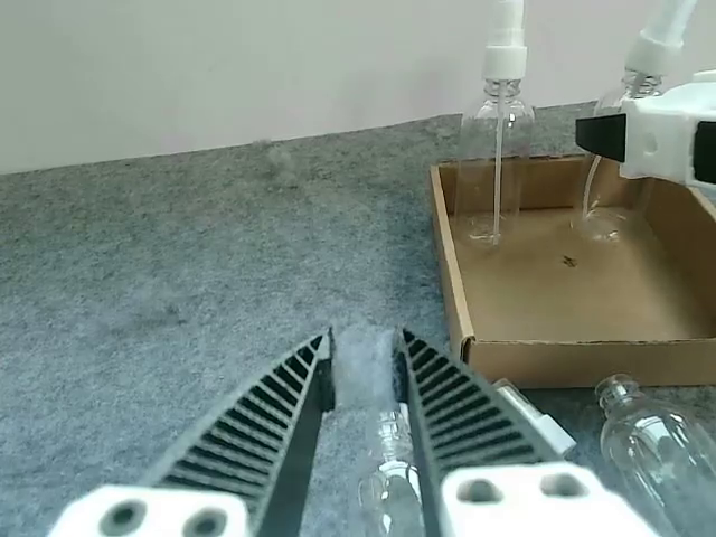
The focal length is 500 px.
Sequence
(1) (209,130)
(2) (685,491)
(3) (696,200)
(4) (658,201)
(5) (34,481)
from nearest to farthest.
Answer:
(2) (685,491) < (5) (34,481) < (3) (696,200) < (4) (658,201) < (1) (209,130)

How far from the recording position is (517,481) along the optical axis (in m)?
0.08

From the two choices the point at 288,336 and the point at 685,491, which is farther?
the point at 288,336

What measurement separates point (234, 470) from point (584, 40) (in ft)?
1.55

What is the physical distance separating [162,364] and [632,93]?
0.30m

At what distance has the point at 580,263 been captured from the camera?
0.32m

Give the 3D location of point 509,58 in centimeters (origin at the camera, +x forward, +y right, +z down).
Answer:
(26.0, 7.8, -10.7)

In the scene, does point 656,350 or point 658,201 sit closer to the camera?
point 656,350

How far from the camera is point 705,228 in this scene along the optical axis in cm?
28.5

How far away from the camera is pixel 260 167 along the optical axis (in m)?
0.43

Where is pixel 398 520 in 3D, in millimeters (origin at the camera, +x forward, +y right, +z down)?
(216, 18, 108)

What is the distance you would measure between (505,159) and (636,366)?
133 millimetres

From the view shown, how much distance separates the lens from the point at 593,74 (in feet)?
1.50

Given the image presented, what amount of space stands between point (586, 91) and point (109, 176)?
1.414ft

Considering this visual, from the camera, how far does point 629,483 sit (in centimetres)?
22.0

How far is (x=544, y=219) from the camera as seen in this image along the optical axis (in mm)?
349

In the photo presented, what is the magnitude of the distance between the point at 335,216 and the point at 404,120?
0.14 metres

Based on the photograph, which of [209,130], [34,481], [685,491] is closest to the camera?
[685,491]

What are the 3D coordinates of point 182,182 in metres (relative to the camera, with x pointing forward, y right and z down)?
(0.417, -0.144, -0.070)

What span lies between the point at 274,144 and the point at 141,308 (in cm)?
20.1

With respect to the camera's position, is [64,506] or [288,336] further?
[288,336]

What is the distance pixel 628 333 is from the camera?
0.906 feet

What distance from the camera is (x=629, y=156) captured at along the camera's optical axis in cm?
24.3
